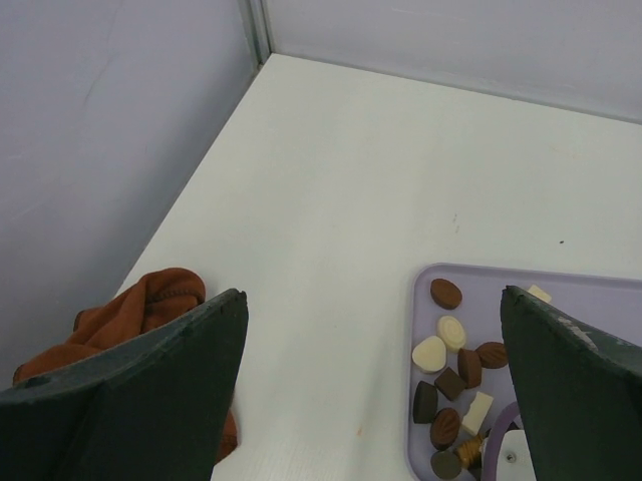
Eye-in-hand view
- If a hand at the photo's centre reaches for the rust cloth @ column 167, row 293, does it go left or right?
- left
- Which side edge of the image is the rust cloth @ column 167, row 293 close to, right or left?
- left
